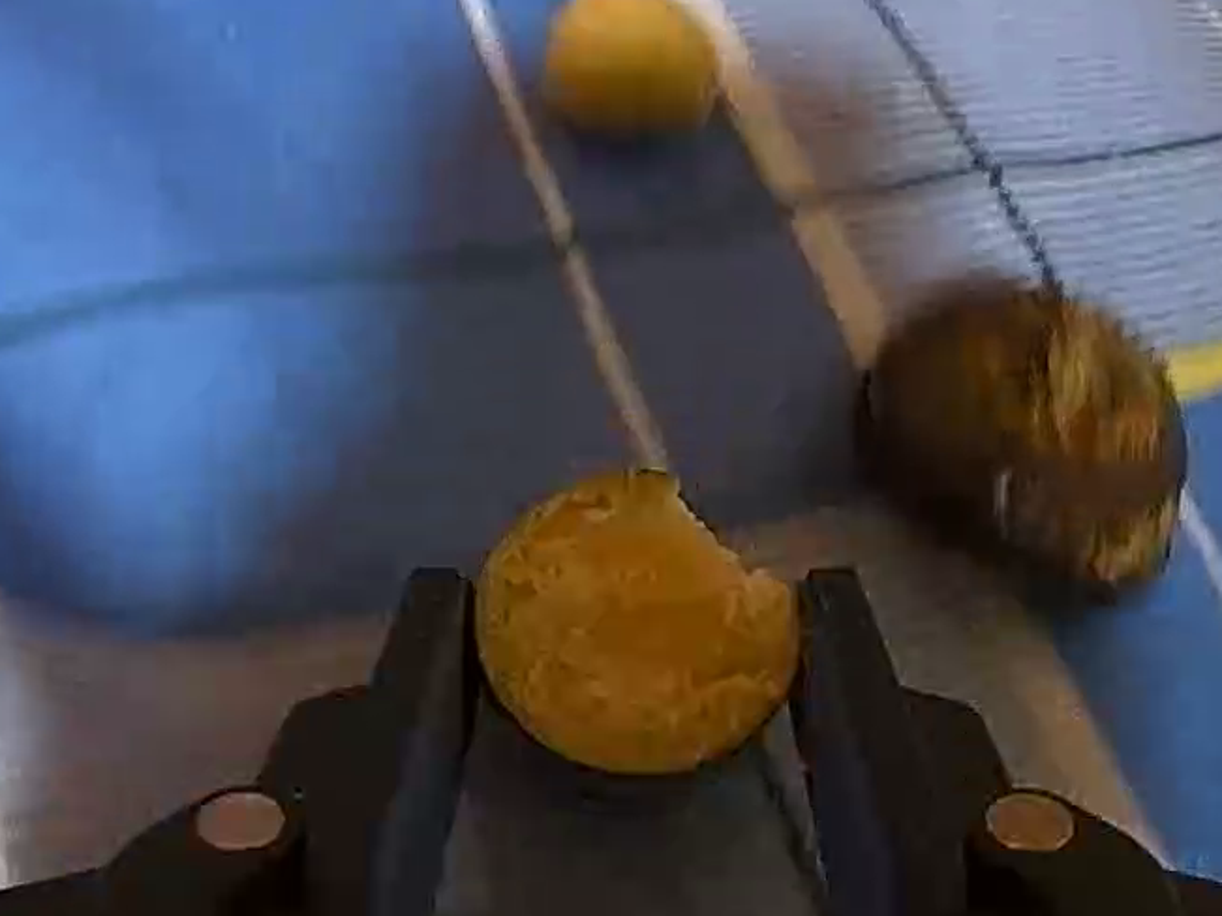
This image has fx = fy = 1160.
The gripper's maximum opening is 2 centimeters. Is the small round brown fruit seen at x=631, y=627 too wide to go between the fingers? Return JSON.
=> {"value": true}
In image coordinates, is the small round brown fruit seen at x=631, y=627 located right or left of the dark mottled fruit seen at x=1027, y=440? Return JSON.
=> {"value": "left"}
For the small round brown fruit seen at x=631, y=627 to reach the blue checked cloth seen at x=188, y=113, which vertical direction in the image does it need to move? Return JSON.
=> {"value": "up"}
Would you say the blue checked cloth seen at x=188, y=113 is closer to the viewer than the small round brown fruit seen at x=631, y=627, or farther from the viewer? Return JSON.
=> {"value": "farther"}
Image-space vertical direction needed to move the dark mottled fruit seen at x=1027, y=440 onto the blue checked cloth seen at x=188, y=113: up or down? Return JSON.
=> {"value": "up"}
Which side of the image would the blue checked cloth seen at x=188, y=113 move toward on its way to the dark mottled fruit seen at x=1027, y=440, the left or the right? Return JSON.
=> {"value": "right"}
